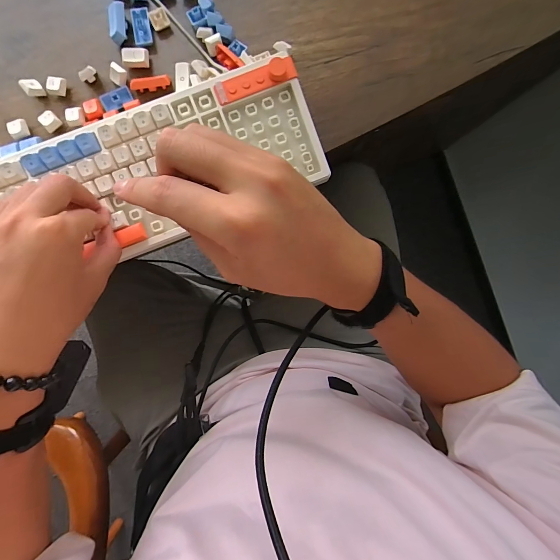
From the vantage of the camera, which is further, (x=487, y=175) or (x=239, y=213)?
(x=487, y=175)

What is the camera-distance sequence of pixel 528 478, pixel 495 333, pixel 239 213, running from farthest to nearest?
1. pixel 495 333
2. pixel 528 478
3. pixel 239 213

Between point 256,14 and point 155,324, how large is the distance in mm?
470

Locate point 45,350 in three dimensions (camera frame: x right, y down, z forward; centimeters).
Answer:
(-17.2, 5.2, 22.2)

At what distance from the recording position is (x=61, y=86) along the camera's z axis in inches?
12.99

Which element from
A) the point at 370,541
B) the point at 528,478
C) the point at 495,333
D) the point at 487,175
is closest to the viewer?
the point at 370,541

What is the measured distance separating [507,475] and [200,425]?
33.1 centimetres

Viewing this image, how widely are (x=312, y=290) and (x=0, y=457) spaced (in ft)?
0.854

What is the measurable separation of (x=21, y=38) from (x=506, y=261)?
1.254 metres

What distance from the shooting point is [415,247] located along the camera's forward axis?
4.976 ft

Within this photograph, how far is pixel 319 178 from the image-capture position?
337 millimetres

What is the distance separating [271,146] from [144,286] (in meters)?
0.369

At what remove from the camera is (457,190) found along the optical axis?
114.3cm

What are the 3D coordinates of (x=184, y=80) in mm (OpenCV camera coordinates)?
(-105, -219, 331)

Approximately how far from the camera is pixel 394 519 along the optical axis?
0.675 ft

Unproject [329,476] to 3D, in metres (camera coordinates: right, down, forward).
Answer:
(0.042, 0.166, 0.255)

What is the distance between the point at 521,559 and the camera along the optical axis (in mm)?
173

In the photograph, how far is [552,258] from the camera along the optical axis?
0.731m

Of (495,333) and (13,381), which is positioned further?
(495,333)

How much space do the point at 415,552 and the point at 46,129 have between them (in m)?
0.498

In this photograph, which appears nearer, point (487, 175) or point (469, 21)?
point (469, 21)

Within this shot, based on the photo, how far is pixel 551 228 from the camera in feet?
2.255

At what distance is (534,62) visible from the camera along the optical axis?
75.4 centimetres
